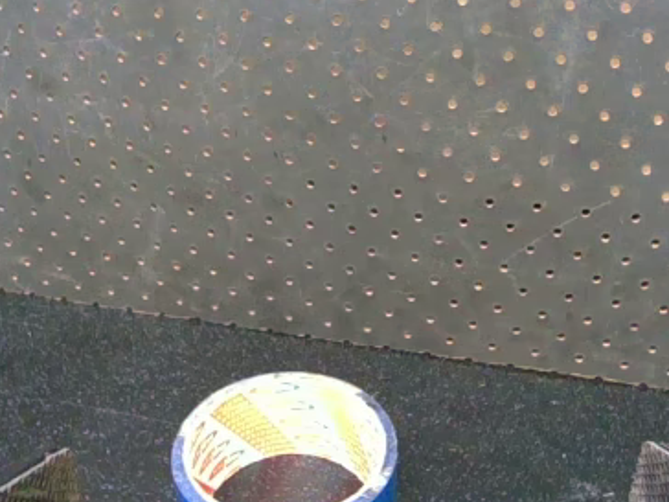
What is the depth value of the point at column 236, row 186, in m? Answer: About 0.367m
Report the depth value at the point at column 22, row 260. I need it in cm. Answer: About 43.1cm
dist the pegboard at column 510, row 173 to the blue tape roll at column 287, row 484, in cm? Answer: About 19.7cm
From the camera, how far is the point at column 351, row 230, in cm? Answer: About 35.8cm
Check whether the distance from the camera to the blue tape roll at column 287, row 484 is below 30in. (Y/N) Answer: Y
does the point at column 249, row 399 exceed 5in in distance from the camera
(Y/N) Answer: Y
